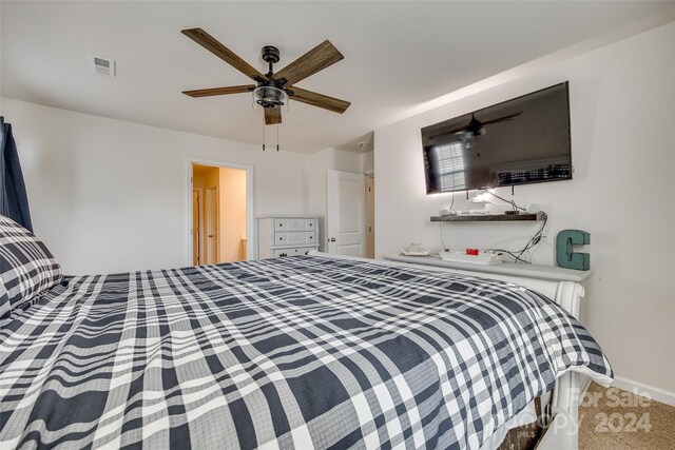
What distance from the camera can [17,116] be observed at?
275 centimetres

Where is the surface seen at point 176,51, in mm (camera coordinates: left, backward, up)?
(1198, -2002, 1296)

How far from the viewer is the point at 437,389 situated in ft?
2.27

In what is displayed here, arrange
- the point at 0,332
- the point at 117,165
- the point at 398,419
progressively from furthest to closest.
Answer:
the point at 117,165 > the point at 0,332 > the point at 398,419

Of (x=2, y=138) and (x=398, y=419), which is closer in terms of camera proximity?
(x=398, y=419)

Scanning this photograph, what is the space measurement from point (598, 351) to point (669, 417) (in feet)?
4.18

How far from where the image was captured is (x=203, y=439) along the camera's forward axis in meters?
0.42

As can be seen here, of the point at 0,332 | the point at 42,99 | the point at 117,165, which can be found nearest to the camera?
the point at 0,332

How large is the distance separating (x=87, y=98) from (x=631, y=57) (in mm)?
4664

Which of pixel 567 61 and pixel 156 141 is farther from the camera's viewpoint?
pixel 156 141

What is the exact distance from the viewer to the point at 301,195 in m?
4.82

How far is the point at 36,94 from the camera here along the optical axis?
261 centimetres

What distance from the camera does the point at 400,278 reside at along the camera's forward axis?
4.87ft

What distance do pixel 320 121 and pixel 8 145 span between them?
2.98 meters

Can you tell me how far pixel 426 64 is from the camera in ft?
7.31

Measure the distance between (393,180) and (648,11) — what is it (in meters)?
2.29

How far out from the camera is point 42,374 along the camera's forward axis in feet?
1.93

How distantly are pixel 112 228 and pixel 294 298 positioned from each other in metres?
3.24

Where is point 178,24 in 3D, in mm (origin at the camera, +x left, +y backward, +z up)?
(1037, -1756, 1309)

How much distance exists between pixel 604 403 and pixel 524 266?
3.23ft

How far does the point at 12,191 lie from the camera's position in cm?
247

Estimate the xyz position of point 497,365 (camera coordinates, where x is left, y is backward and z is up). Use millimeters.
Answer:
(-512, -861, -449)

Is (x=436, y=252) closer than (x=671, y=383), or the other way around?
(x=671, y=383)
